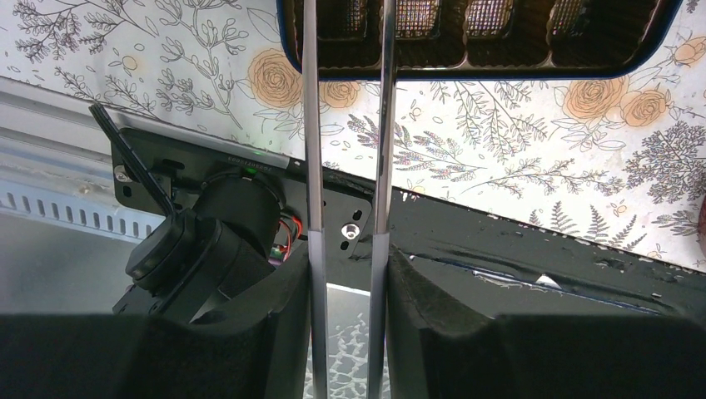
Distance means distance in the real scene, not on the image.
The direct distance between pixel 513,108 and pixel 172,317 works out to twenty-four centimetres.
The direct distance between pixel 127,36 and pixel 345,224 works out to twenty centimetres.
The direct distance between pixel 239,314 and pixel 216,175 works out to twenty-one centimetres.
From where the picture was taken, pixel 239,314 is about eight centimetres away.
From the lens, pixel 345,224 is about thirty centimetres away.
